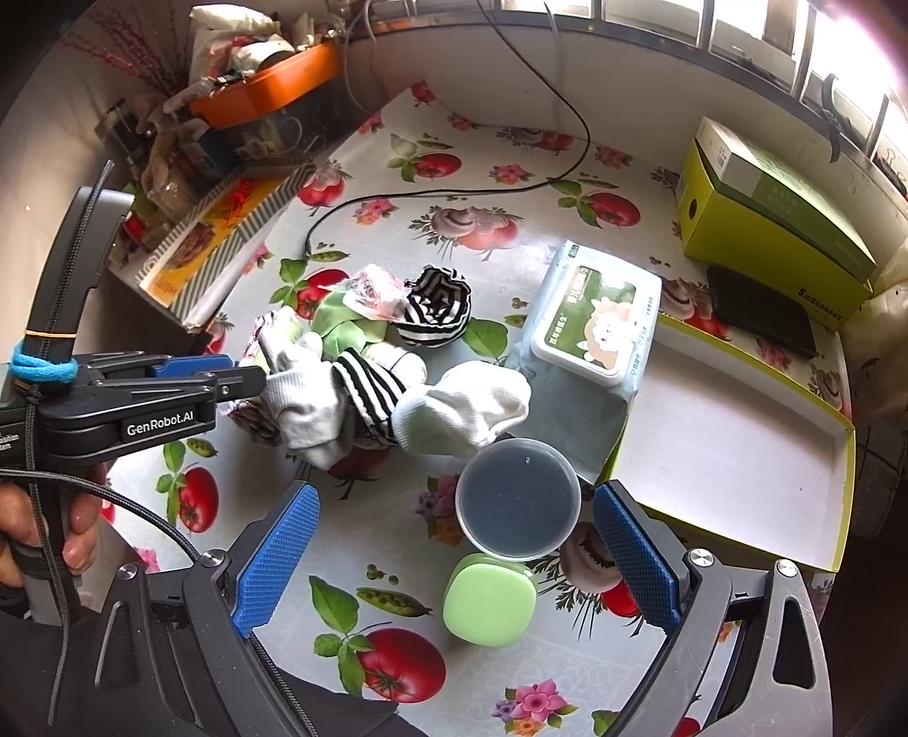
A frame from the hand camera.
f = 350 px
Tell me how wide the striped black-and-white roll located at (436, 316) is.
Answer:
51 millimeters
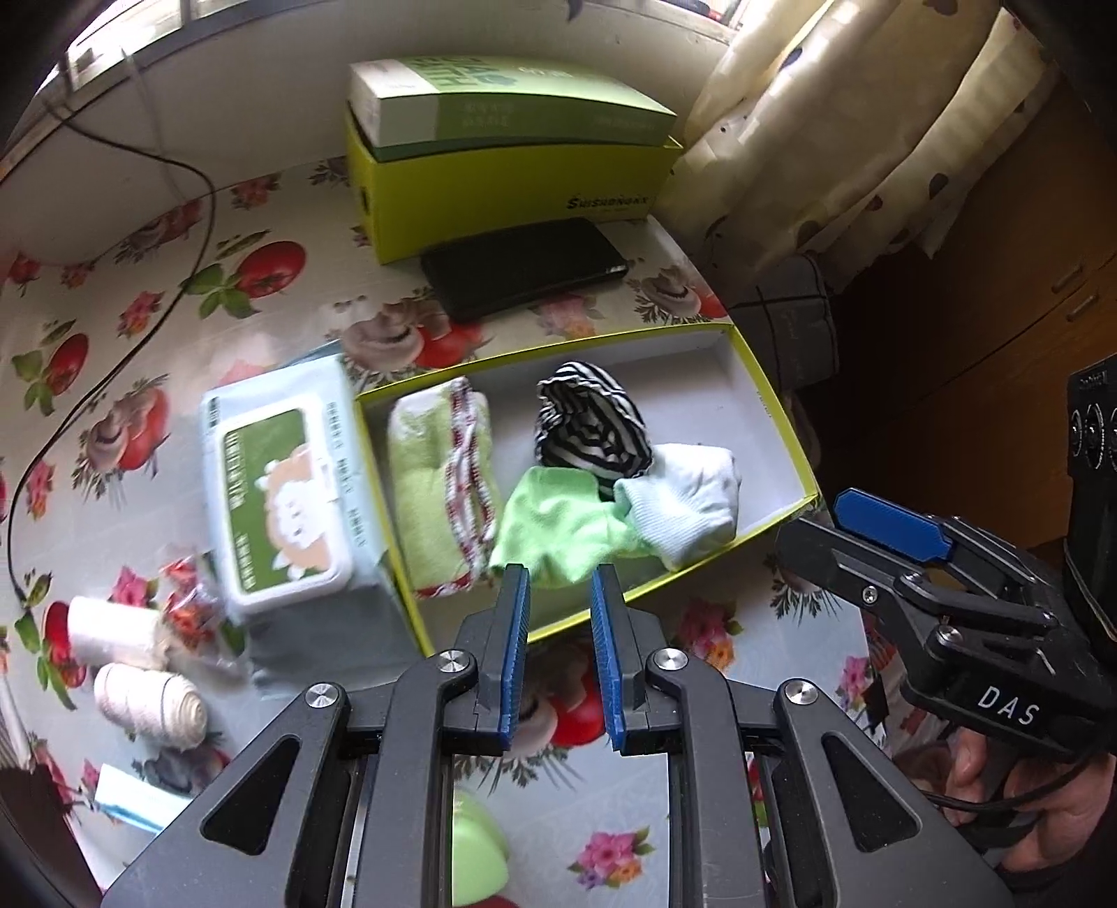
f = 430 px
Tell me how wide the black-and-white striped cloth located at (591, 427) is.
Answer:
64 millimeters
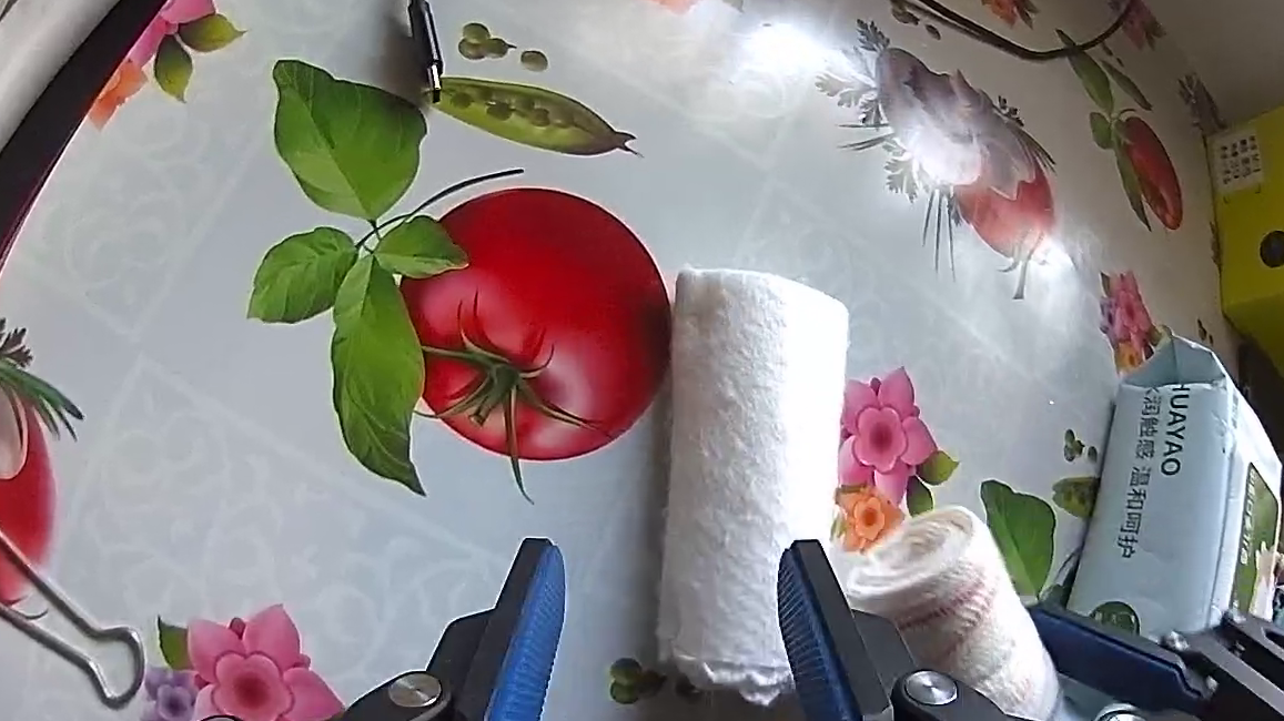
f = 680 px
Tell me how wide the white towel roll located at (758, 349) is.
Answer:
40 millimeters
